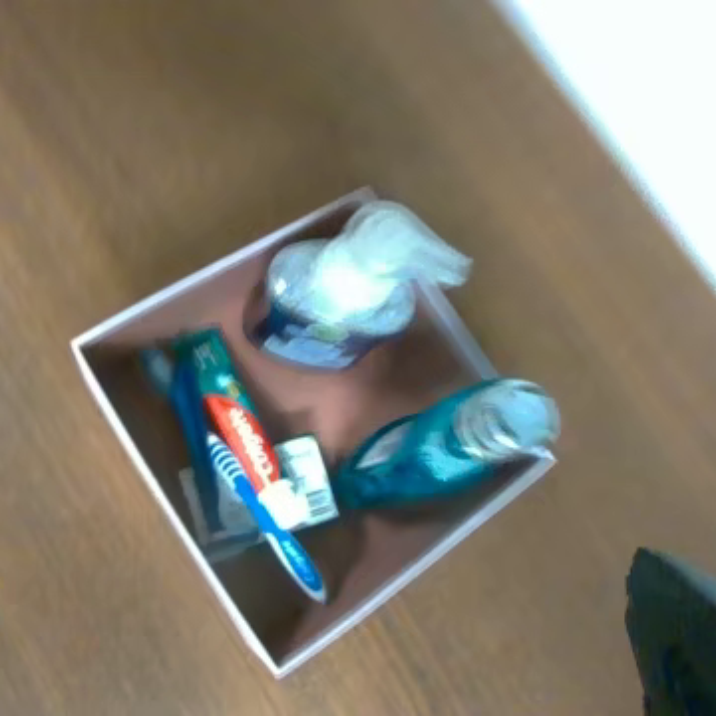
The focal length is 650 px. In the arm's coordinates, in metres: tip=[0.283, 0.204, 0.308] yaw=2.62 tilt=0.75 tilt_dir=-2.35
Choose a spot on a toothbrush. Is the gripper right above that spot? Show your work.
Toothbrush: pixel (287, 549)
Spot straight below the gripper: (164, 557)
Gap right in the image: about 0.064 m
Gap up in the image: about 0.005 m
Image right, in the arm's axes = (cos(yaw), sin(yaw)) = (cos(2.62), sin(2.62)) = (-0.867, 0.498)
Image up, in the arm's axes = (-sin(yaw), cos(yaw)) = (-0.498, -0.867)
Move = gap right * image right + gap up * image up = 0.064 * (-0.867, 0.498) + 0.005 * (-0.498, -0.867) = (-0.058, 0.028) m
Target = tip + move = (0.283, 0.204) + (-0.058, 0.028) = (0.225, 0.232) m
Length of the move = sqrt((-0.058)^2 + 0.028^2) = 0.064 m
Lined up (within 0.02 m)? 0.064 >= 0.02, so no
